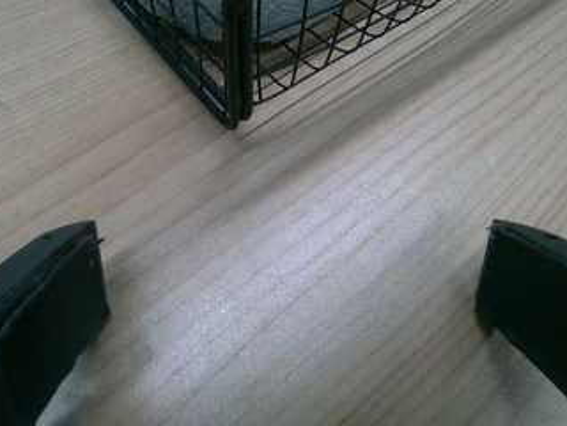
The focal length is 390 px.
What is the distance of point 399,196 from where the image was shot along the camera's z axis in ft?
0.377

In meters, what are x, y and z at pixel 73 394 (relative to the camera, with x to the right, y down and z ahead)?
(-0.049, 0.042, 0.085)

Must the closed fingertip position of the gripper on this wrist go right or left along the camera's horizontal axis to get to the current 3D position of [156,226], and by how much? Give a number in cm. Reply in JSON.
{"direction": "left", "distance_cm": 3.5}

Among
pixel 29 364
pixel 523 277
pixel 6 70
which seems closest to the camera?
pixel 29 364

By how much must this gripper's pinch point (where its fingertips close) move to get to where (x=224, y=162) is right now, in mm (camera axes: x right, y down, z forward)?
(-18, -23, 2)

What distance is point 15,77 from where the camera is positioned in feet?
0.416

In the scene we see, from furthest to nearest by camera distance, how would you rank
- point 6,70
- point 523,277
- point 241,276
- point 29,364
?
point 6,70
point 241,276
point 523,277
point 29,364

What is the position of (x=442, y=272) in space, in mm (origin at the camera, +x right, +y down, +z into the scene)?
(42, 16, 105)

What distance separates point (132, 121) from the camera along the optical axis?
0.121 meters

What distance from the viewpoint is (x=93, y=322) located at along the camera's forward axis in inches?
3.03

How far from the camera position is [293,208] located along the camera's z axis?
0.111 metres

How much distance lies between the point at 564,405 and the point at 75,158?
0.143 meters

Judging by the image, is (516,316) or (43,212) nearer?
(516,316)

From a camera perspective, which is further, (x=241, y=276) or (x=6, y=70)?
(x=6, y=70)

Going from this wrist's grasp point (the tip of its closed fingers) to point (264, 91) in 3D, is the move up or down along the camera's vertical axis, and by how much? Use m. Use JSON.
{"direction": "up", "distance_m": 0.049}

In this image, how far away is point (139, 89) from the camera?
127mm

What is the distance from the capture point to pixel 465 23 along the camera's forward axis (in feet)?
0.494

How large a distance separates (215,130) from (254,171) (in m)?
0.020

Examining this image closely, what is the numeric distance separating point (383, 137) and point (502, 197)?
38 mm

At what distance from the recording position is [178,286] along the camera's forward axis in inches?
3.87

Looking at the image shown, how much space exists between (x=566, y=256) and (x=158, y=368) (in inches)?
3.40

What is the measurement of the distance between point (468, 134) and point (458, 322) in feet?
0.200

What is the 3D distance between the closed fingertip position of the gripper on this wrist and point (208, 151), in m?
0.035

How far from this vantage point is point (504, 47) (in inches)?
5.74

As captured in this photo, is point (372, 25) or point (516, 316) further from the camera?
point (372, 25)

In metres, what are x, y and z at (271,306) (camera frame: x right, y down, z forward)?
(-0.003, 0.024, 0.098)
